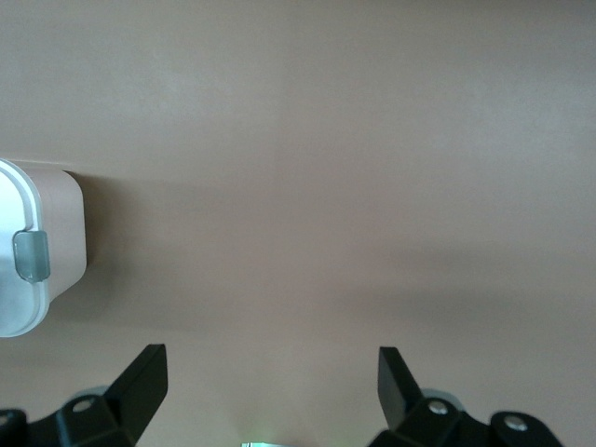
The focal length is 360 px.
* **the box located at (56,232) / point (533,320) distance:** 30 inches
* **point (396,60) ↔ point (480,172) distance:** 9 inches
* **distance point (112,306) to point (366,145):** 20 inches
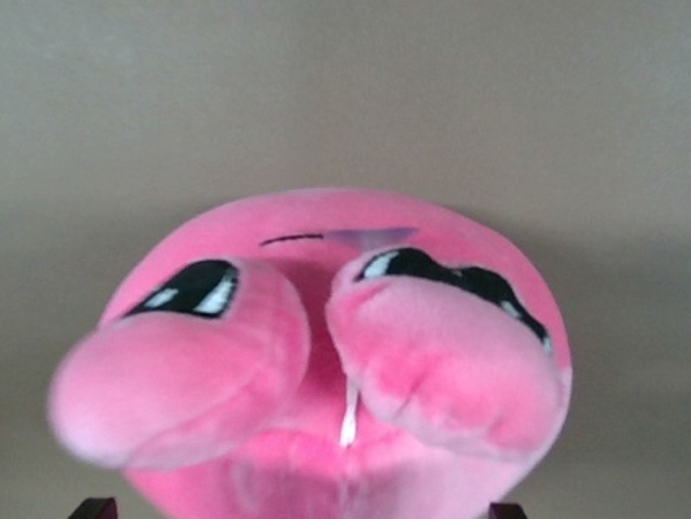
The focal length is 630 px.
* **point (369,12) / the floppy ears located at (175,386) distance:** 9 inches
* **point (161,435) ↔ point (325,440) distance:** 3 inches
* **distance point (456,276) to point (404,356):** 1 inch
